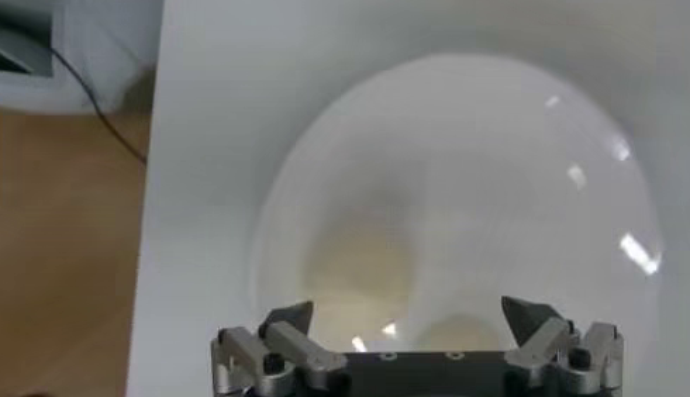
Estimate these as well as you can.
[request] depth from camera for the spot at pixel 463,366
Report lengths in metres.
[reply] 0.153 m.
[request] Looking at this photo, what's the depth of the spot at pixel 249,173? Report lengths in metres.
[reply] 0.335 m.
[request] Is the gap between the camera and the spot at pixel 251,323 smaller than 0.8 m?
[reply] Yep.
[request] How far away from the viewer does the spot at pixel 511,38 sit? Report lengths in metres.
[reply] 0.347 m.
